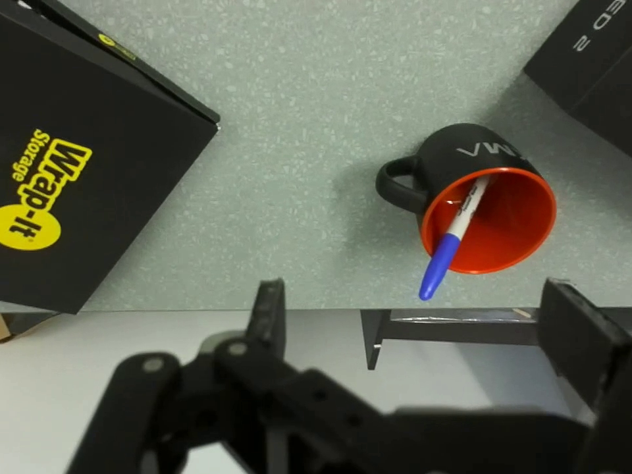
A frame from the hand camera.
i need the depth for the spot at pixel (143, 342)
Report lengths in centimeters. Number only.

80.7

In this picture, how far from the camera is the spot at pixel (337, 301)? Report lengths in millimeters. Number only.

489

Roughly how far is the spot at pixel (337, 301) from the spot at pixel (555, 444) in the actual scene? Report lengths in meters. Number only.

0.403

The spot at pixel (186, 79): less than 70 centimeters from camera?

Yes.

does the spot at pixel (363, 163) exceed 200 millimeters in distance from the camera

Yes.

